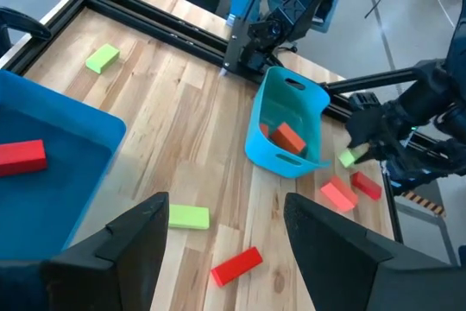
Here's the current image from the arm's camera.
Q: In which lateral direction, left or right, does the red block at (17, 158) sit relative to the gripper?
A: left
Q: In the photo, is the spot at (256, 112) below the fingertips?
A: no
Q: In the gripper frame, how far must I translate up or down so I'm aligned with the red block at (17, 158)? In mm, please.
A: 61 mm down
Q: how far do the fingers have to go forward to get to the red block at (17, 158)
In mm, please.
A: 221 mm
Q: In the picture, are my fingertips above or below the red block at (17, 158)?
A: below
